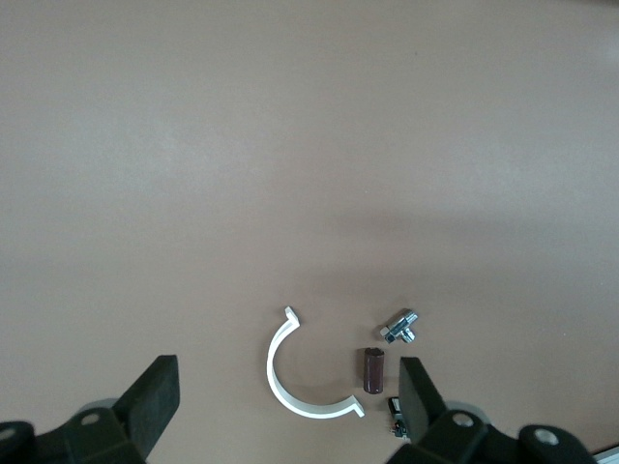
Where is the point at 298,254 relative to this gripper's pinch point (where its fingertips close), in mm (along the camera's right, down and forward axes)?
(-10, -35, 381)

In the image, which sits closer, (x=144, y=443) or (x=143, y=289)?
(x=144, y=443)

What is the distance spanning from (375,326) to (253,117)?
0.35 meters

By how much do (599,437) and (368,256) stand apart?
1.625 feet

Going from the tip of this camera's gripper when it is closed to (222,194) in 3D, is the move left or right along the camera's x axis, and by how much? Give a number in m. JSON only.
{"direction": "left", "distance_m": 0.116}

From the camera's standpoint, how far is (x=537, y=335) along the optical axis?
0.58 metres

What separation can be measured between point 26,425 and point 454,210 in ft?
1.77

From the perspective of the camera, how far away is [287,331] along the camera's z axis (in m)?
0.54

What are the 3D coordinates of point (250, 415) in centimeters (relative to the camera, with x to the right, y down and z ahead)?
(-9.6, 27.5, 57.3)

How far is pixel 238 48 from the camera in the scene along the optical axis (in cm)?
50.4

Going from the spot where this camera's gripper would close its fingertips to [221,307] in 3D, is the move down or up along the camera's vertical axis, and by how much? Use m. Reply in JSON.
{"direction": "down", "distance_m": 0.043}

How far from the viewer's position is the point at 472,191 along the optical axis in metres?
0.55

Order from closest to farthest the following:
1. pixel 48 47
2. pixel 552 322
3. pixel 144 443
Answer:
pixel 144 443 < pixel 48 47 < pixel 552 322

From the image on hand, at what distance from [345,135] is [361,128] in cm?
2.4

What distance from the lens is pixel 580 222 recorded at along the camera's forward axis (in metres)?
0.56

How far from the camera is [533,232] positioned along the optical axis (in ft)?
1.84

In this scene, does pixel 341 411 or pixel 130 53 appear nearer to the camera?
pixel 130 53

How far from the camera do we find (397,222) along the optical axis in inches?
21.56

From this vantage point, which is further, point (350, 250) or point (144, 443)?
point (350, 250)

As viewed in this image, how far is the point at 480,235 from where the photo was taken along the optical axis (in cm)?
55.7

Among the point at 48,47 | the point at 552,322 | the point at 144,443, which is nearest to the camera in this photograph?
the point at 144,443

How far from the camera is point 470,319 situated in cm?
57.4

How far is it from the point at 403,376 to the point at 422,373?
1.2cm

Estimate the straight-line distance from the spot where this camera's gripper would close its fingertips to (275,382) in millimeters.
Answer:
420

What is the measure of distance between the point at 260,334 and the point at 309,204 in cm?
20.7

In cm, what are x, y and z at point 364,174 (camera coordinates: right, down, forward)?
(7.4, -8.8, 53.6)

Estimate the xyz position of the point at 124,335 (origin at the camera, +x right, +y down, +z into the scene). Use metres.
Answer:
(-0.276, 0.147, 0.547)
